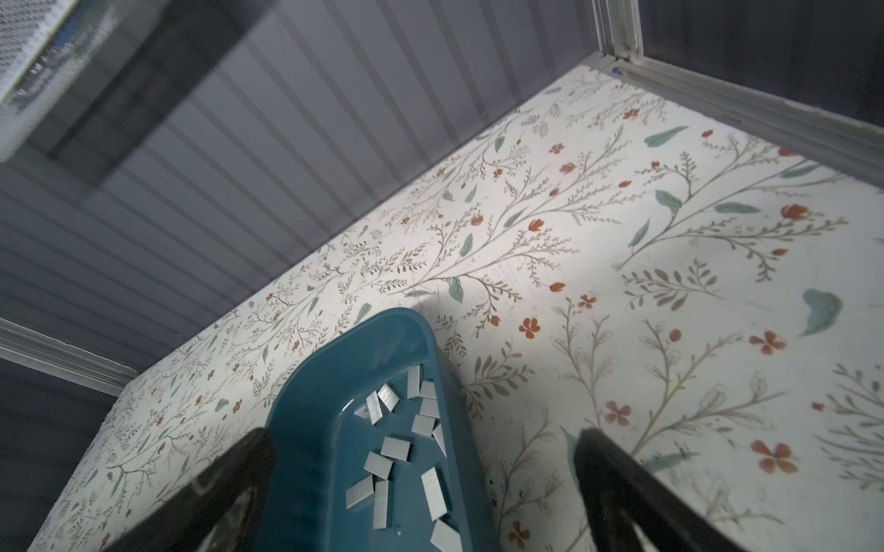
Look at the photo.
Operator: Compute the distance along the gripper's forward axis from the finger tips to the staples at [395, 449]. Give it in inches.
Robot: around 3.8 inches
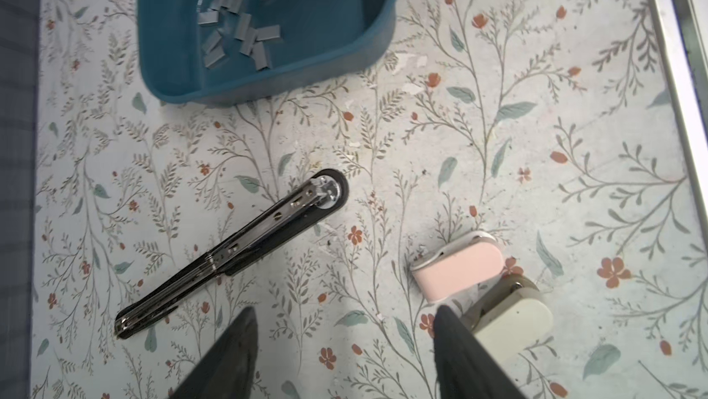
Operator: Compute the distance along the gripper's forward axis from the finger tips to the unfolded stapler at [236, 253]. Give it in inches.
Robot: around 5.5 inches
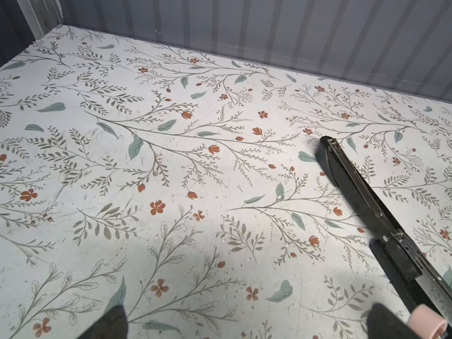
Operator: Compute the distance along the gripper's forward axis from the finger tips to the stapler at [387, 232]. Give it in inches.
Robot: around 5.6 inches
